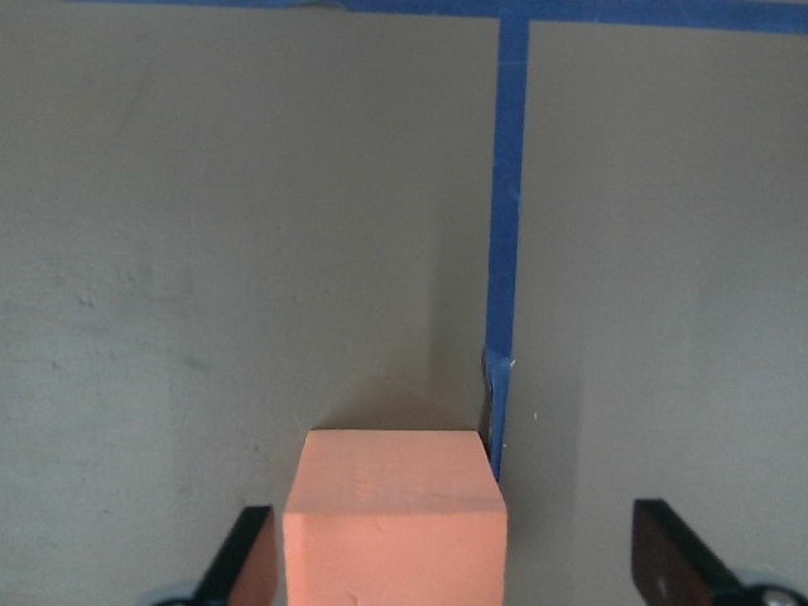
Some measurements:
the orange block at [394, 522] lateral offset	1.5 centimetres left
